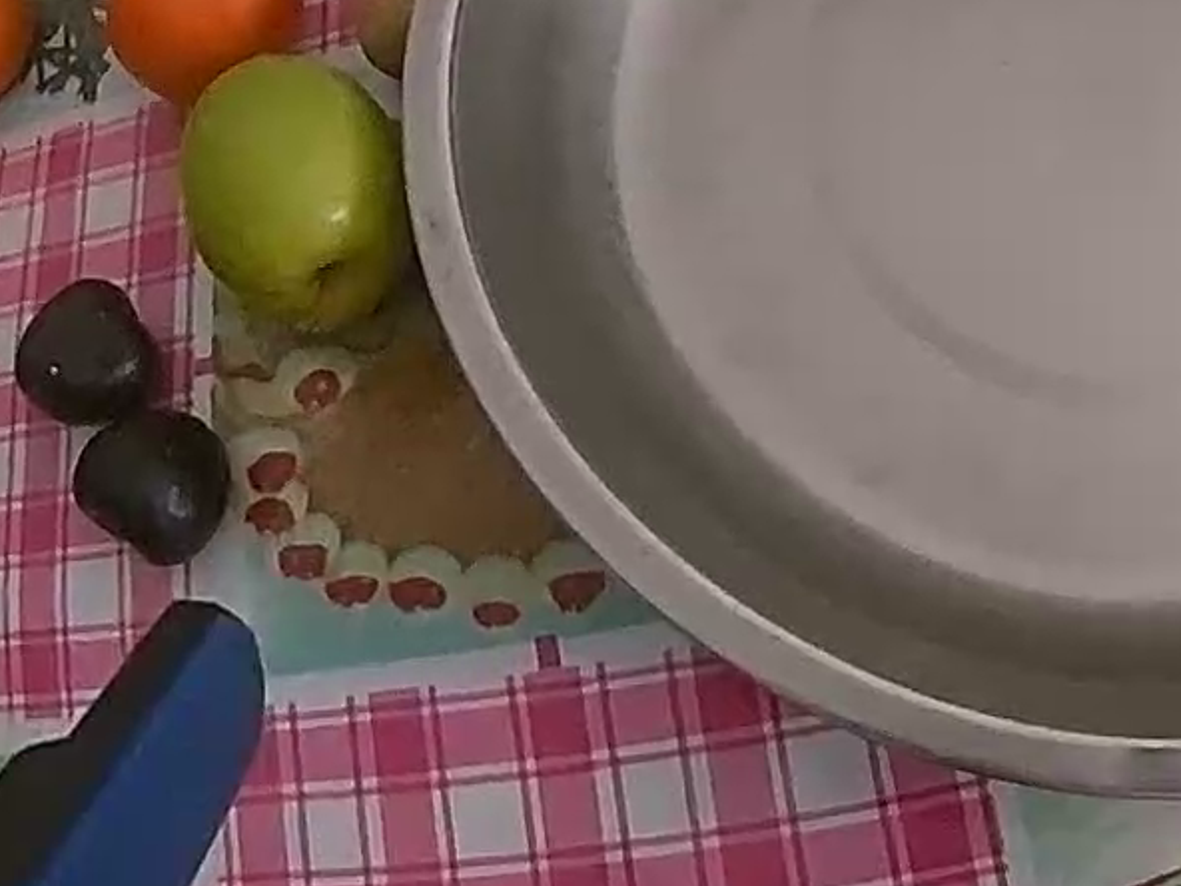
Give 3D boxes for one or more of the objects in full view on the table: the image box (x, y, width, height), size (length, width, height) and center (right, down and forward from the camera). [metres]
- green apple: [180, 54, 233, 277]; [0.041, 0.037, 0.031]; [-0.045, -0.036, 0.198] m

